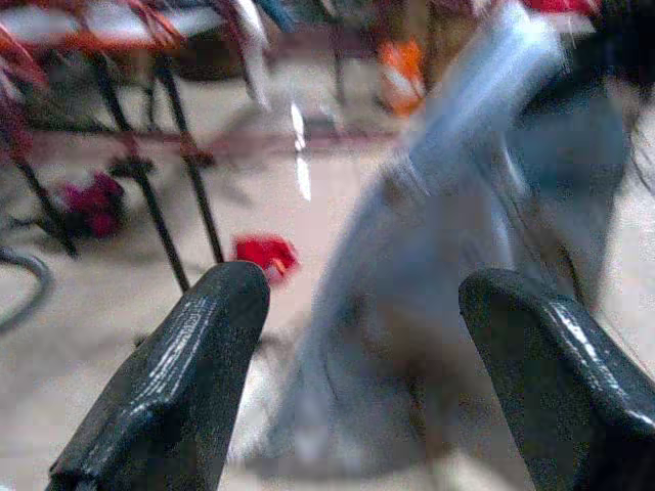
Tell me the distance between the camera and the point at (x=26, y=430). Measure in inches.
Answer:
Roughly 34.1 inches from the viewpoint.
Find the depth of the point at (x=412, y=149). Measure in inches.
Answer:
I'd say 9.5 inches.
Report the depth value at the point at (x=459, y=174). Measure in inches.
Answer:
9.5 inches or so.
How far back from the lens is the point at (x=87, y=40)? Measure in inches.
Answer:
Depth: 22.9 inches.
